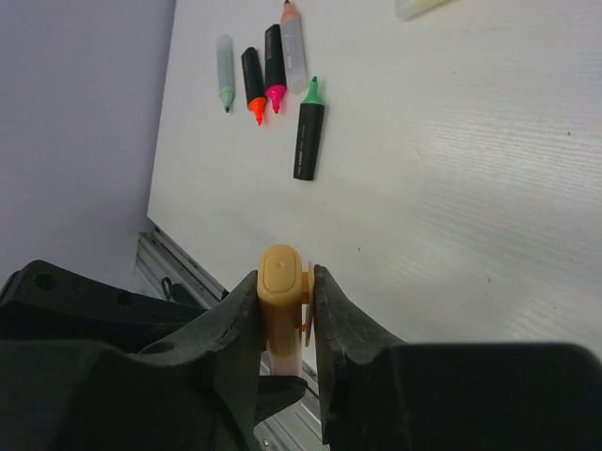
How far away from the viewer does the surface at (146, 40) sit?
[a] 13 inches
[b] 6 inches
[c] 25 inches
[c] 25 inches
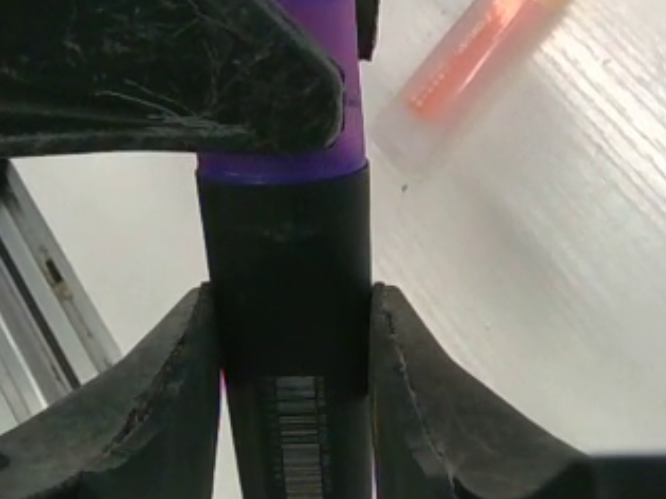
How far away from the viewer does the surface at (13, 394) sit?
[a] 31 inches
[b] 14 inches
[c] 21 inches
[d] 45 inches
[b] 14 inches
